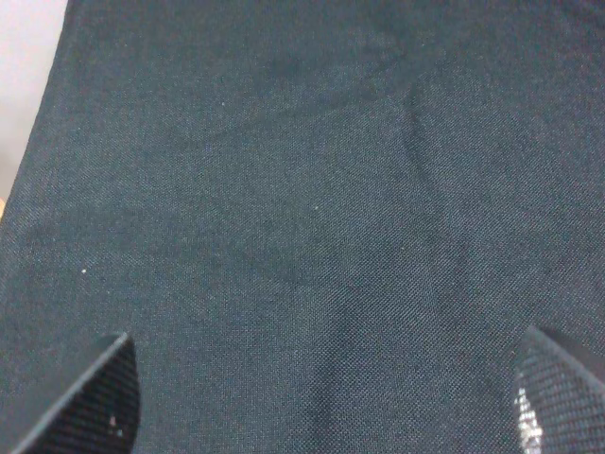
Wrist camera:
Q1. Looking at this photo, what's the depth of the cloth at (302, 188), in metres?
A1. Roughly 0.434 m from the viewpoint.

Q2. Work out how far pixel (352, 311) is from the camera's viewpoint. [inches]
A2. Its depth is about 15.1 in.

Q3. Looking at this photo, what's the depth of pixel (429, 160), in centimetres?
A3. Around 44.5 cm.

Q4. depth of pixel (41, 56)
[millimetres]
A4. I'd say 517 mm.

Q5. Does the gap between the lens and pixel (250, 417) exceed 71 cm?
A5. no

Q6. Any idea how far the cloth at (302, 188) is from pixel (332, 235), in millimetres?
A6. They're about 46 mm apart.

